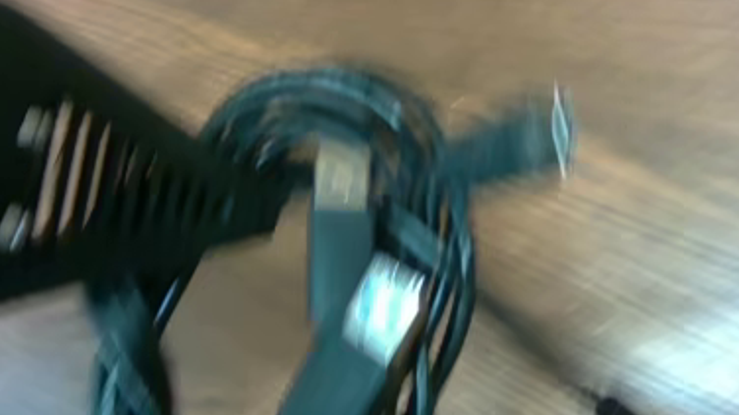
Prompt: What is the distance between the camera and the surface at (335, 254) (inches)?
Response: 6.1 inches

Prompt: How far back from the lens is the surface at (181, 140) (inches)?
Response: 6.5 inches

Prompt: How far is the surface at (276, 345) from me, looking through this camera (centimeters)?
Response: 28.6 centimeters

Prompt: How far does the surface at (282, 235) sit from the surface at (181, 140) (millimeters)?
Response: 143 millimeters

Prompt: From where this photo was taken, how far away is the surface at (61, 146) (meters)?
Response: 0.147 meters

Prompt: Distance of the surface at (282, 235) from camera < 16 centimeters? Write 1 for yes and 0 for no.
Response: 0

